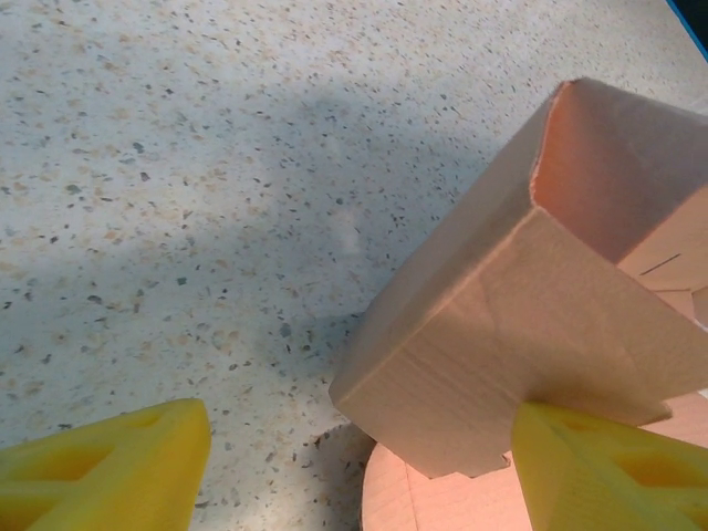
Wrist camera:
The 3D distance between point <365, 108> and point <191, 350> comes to 6in.
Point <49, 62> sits 6in from the camera.
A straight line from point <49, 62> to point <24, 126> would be 1in long.
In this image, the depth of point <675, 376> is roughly 3in.
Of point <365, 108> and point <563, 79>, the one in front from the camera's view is point <365, 108>.
